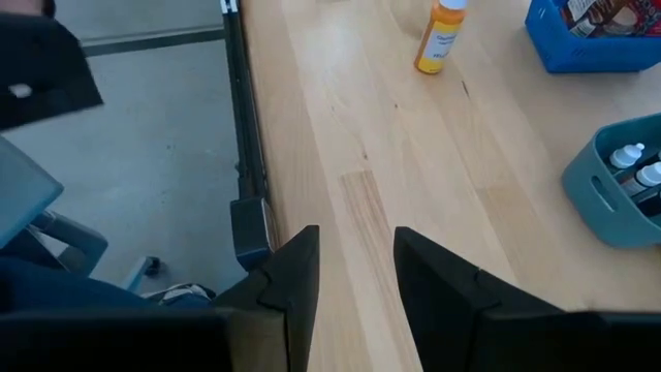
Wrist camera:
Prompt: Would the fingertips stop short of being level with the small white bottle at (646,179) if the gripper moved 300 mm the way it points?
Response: No

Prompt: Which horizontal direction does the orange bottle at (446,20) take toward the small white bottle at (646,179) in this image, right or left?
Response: Right

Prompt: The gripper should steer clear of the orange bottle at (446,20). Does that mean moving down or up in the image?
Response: Down

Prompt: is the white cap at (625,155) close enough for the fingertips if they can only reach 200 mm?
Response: No

